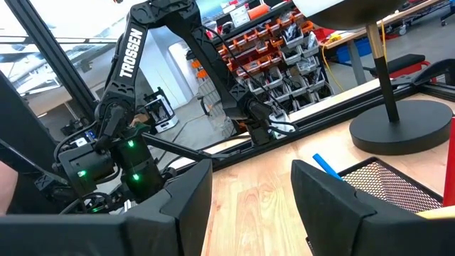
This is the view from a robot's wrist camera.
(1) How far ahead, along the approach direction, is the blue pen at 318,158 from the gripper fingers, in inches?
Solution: About 4.6 inches.
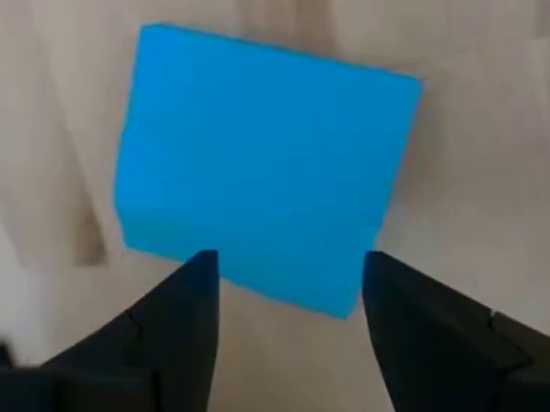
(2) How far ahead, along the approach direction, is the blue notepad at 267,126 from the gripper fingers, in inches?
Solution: About 1.1 inches.
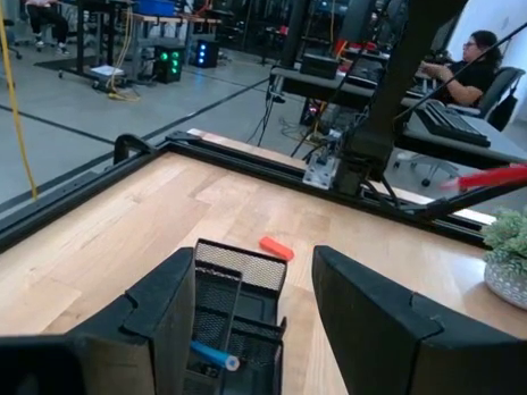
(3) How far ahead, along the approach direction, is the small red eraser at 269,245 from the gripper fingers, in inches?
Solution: About 14.4 inches.
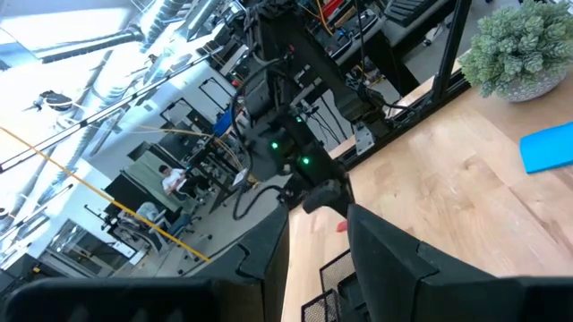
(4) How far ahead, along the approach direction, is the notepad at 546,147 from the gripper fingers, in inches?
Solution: About 10.5 inches.
